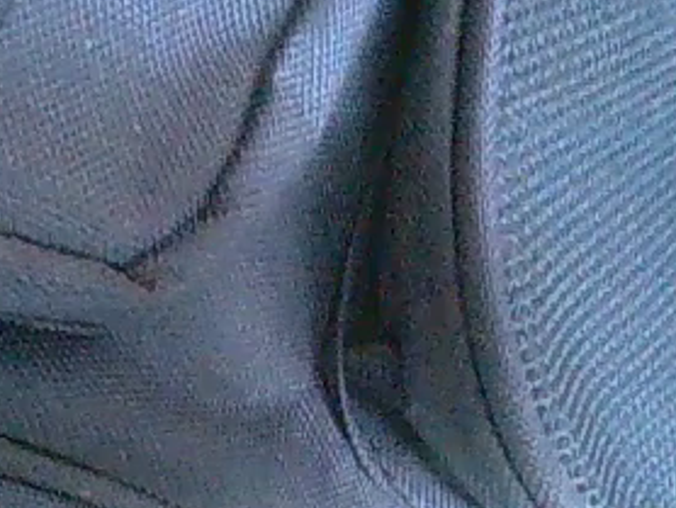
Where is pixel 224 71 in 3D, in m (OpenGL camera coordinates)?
(-0.012, 0.019, -0.103)

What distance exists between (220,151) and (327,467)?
4.2 centimetres

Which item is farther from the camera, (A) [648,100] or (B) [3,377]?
(A) [648,100]

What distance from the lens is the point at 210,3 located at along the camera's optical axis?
0.102 metres

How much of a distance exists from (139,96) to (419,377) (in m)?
0.047

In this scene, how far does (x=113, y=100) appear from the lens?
9.4cm

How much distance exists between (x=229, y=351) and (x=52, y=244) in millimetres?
28

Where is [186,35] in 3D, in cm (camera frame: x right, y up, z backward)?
(-1.6, 2.2, -10.0)

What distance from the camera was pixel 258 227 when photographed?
10.7 cm

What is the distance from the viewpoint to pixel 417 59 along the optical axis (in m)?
0.123

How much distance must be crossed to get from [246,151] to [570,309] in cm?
4.8

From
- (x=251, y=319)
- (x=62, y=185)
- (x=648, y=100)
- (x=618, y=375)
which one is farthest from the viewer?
(x=648, y=100)

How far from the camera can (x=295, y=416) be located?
11.5cm

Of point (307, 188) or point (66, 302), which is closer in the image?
point (66, 302)

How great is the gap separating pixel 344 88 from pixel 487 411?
0.133 feet

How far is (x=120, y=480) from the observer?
0.102 metres

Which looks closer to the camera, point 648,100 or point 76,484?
point 76,484

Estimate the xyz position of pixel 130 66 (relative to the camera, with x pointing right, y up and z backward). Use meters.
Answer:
(-0.021, 0.018, -0.095)

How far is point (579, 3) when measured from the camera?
14.1 centimetres

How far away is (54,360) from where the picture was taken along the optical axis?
0.317 ft

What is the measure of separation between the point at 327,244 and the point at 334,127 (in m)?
0.014

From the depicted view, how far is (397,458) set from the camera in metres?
0.123

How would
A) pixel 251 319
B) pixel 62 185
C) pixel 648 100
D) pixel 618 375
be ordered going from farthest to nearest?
pixel 648 100
pixel 618 375
pixel 251 319
pixel 62 185
